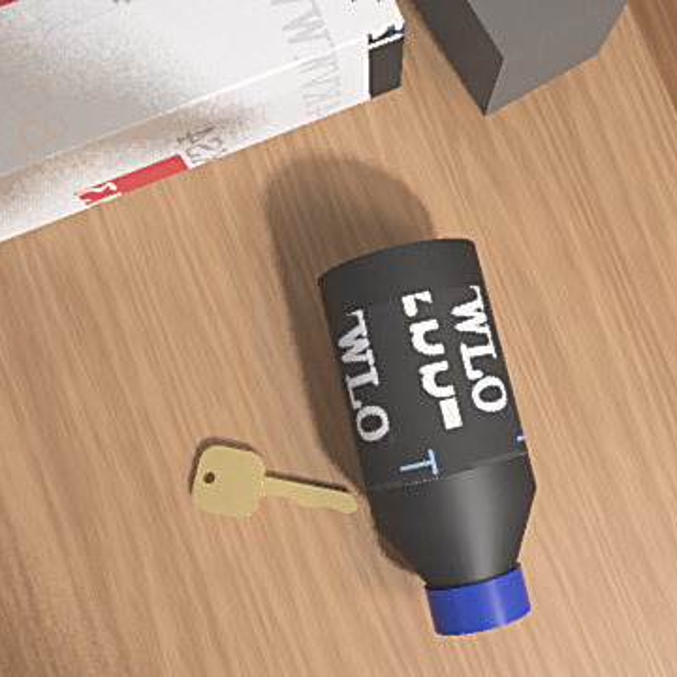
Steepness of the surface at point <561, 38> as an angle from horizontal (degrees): 90
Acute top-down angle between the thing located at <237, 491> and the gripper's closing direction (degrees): 11
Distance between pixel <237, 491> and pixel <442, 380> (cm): 9
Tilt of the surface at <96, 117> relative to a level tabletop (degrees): 0
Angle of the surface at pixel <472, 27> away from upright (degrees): 1
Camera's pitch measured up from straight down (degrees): 8
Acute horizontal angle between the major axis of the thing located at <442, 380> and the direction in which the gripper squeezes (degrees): 76
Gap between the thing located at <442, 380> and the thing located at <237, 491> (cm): 1
